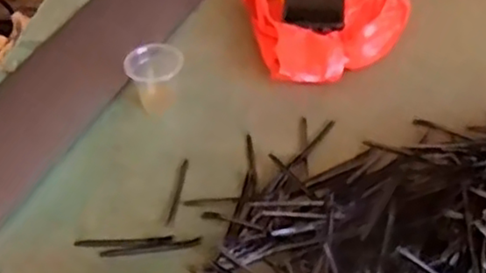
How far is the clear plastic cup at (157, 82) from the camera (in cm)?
76.7
